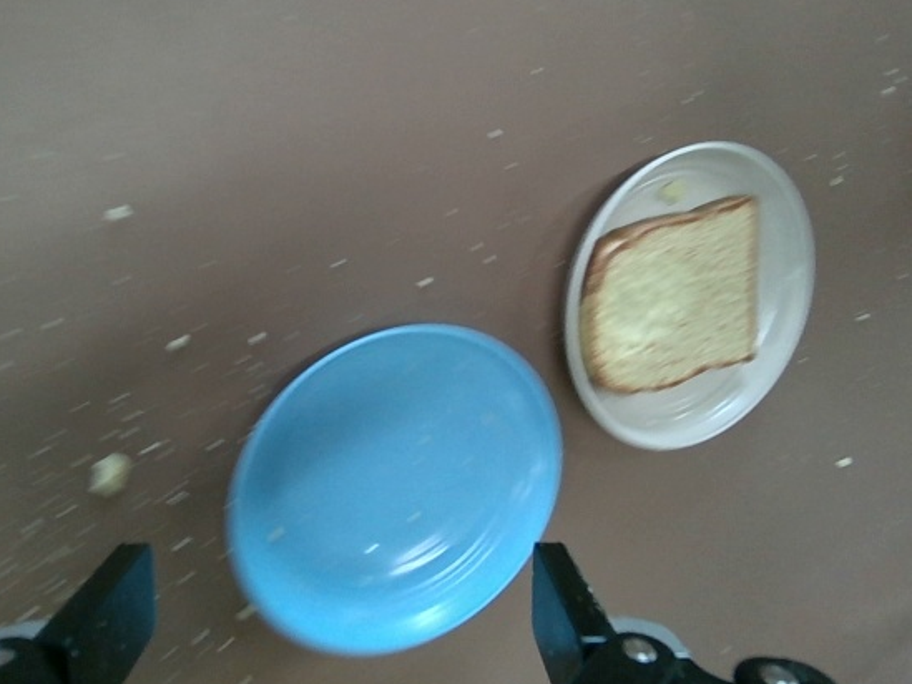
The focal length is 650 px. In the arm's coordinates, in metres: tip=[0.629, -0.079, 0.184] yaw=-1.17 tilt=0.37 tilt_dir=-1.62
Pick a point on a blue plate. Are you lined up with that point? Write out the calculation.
Blue plate: pixel (397, 477)
Spot straight below the gripper: (247, 351)
Offset right in the picture ≈ 0.082 m
Offset up in the picture ≈ -0.086 m
Picture right, in the arm's axes = (cos(yaw), sin(yaw)) = (cos(-1.17), sin(-1.17)) = (0.390, -0.921)
Picture up, in the arm's axes = (-sin(yaw), cos(yaw)) = (0.921, 0.390)
Move = offset right × picture right + offset up × picture up = 0.082 × (0.390, -0.921) + (-0.086) × (0.921, 0.390) = (-0.047, -0.109) m
Target = tip + move = (0.629, -0.079) + (-0.047, -0.109) = (0.582, -0.188) m
Distance to move = √((-0.047)² + (-0.109)²) = 0.119 m
Lined up (within 0.02 m)? 0.119 ≥ 0.02, so no
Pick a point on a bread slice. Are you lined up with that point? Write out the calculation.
Bread slice: pixel (670, 289)
Spot straight below the gripper: (247, 351)
Offset right in the picture ≈ 0.262 m
Offset up in the picture ≈ 0.015 m
Picture right, in the arm's axes = (cos(yaw), sin(yaw)) = (cos(-1.17), sin(-1.17)) = (0.390, -0.921)
Picture up, in the arm's axes = (-sin(yaw), cos(yaw)) = (0.921, 0.390)
Move = offset right × picture right + offset up × picture up = 0.262 × (0.390, -0.921) + 0.015 × (0.921, 0.390) = (0.116, -0.235) m
Target = tip + move = (0.629, -0.079) + (0.116, -0.235) = (0.745, -0.314) m
Distance to move = √(0.116² + (-0.235)²) = 0.262 m
Lined up (within 0.02 m)? 0.262 ≥ 0.02, so no
